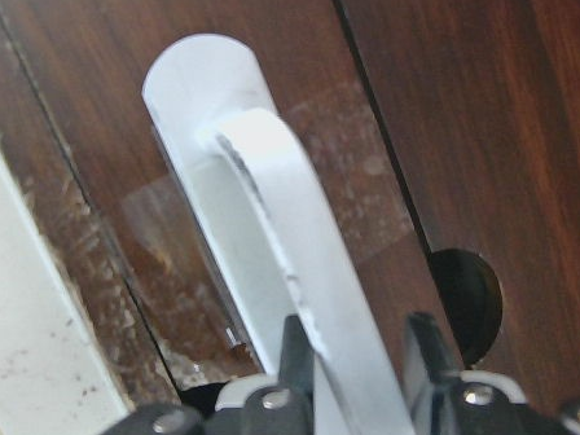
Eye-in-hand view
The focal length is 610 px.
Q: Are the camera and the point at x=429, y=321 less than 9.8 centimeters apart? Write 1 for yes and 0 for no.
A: 0
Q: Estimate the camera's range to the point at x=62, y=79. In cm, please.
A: It's roughly 14.0 centimeters from the lens.
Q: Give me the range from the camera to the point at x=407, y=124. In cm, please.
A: Around 17.1 centimeters.
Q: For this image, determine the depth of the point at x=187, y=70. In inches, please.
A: Its depth is about 5.7 inches.
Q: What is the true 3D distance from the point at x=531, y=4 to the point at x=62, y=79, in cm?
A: Close to 13.7 centimeters.
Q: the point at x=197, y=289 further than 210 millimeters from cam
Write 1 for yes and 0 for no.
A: 0
